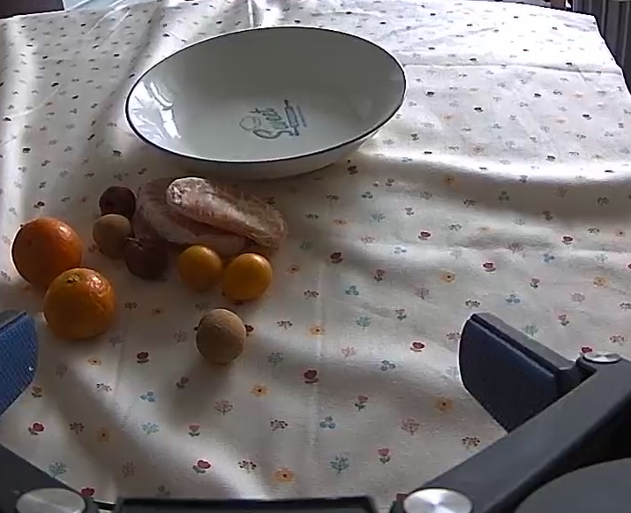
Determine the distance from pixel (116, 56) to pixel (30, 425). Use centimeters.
It's about 42.8 centimeters.
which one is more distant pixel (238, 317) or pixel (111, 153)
Pixel (111, 153) is the farther one.
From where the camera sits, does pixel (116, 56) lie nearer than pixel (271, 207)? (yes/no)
no
